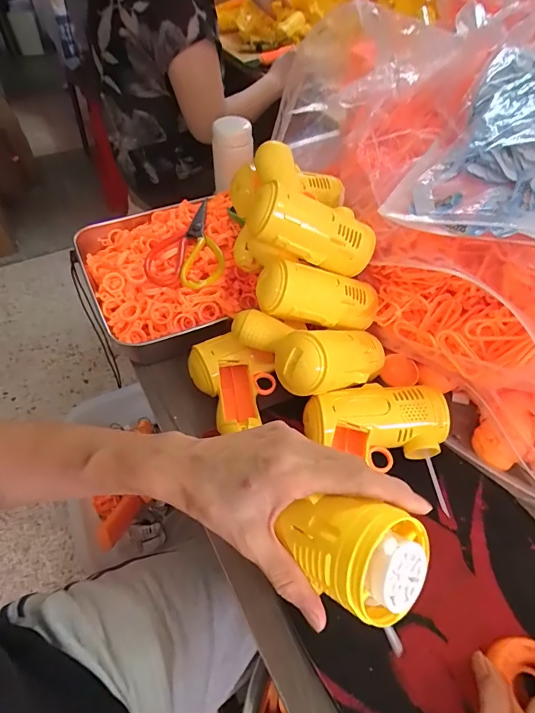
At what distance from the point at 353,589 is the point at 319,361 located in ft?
0.624

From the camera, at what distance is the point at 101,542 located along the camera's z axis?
1.868 ft

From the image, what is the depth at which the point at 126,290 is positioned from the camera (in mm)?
476

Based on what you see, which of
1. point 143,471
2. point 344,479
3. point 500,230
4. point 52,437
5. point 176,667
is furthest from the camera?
point 176,667

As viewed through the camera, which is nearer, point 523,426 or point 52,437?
point 52,437

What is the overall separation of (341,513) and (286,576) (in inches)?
1.89

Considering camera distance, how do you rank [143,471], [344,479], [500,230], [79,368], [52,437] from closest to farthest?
[344,479] < [143,471] < [52,437] < [500,230] < [79,368]

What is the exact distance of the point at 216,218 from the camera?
0.526m

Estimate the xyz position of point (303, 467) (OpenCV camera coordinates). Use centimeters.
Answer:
(2.1, 6.3, 23.5)

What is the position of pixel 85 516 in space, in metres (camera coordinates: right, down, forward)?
(-0.248, 0.218, 0.567)

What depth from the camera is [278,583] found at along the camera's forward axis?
23.3 cm

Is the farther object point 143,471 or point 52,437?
point 52,437

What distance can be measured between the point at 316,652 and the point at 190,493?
0.170 meters

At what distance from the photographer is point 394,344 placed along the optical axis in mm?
455

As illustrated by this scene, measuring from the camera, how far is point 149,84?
2.938ft

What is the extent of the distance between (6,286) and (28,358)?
37.2cm

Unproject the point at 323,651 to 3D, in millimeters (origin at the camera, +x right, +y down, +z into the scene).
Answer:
(42, 220, 309)

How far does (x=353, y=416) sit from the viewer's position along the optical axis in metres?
0.378

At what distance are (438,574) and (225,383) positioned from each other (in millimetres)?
257

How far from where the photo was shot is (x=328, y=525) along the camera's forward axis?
226mm

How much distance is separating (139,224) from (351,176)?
0.286m

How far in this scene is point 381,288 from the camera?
455 mm
